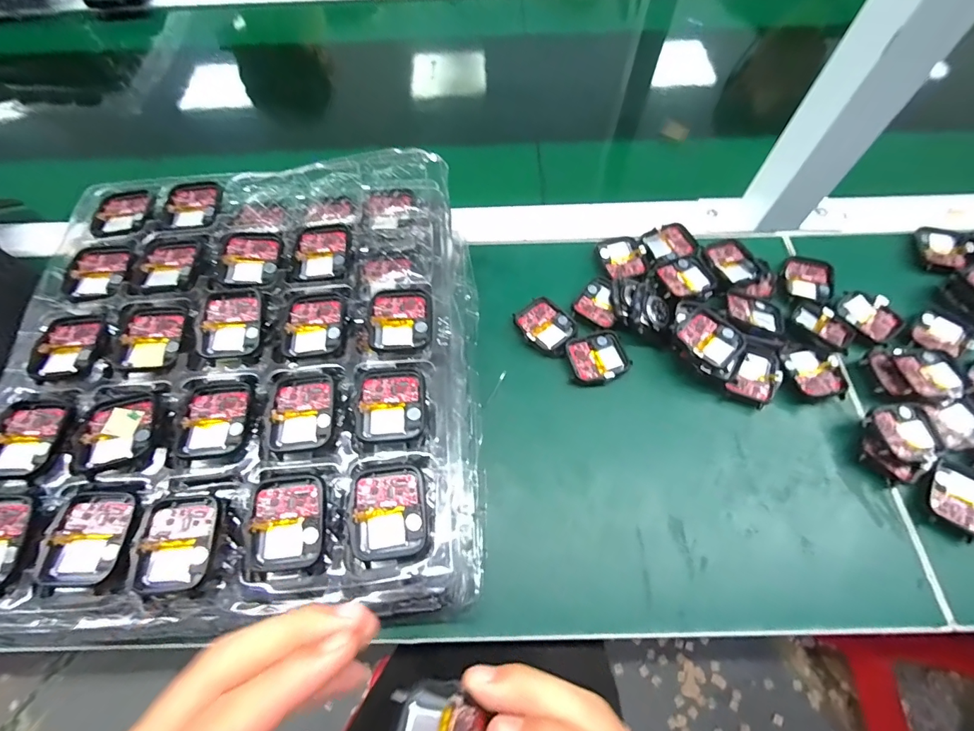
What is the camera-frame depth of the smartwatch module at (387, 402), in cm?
24.0
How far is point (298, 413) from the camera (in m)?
0.234
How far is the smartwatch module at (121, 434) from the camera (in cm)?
23.2
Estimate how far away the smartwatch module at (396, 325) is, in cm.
26.2
